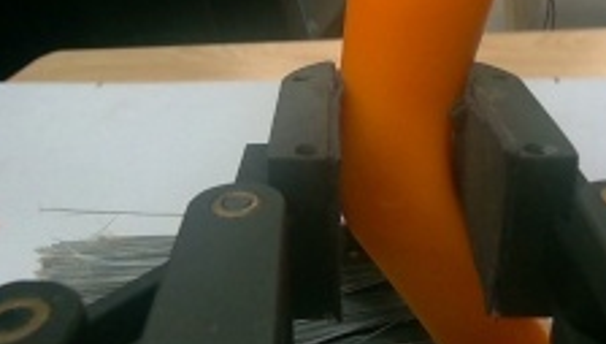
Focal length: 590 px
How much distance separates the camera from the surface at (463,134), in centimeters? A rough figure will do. Its depth is about 9 centimeters.
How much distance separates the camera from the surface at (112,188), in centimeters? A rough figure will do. Its depth is about 41 centimeters.
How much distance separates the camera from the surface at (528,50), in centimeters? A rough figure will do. Its depth is about 42 centimeters.
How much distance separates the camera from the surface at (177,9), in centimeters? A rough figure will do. Its depth is about 156 centimeters.
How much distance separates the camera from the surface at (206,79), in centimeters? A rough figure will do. Its depth is about 53 centimeters.
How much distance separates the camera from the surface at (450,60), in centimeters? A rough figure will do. Its depth is about 9 centimeters.
